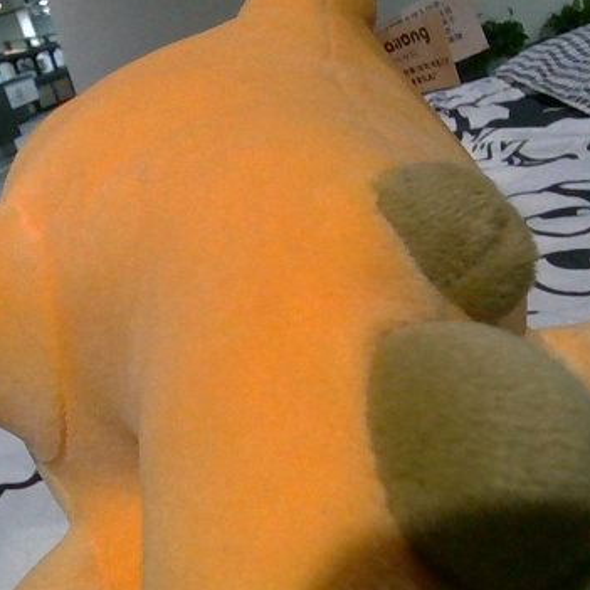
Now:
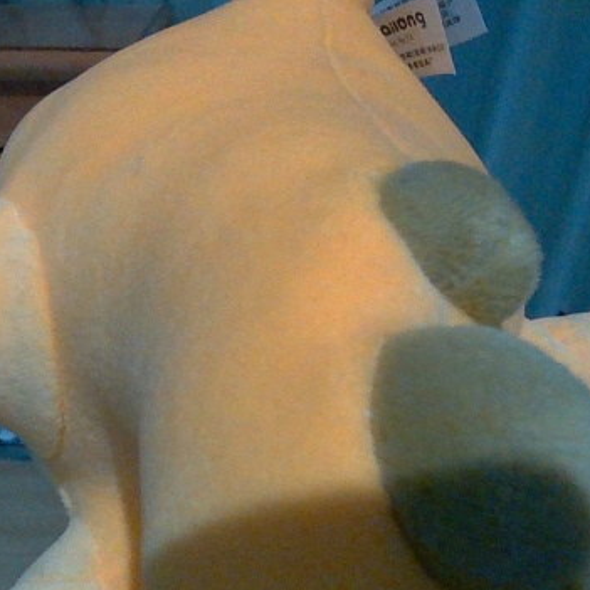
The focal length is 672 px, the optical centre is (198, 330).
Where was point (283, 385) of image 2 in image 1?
moved
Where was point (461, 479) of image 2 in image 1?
on the gripper
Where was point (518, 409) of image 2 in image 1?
on the gripper
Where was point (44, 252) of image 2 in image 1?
moved
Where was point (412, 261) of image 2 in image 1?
moved
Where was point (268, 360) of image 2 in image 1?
moved
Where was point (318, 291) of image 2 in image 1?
moved
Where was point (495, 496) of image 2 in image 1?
on the gripper
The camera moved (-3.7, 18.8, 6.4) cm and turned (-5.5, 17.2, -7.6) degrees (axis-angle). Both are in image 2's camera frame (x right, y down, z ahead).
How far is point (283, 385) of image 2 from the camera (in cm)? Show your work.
Same point in image 1: it moved, so can't triangulate
Estimated depth ≈ 6.1 cm
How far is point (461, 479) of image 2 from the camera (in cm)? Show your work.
Same point in image 1: it moves with the camera, so can't triangulate
Estimated depth ≈ 5.3 cm
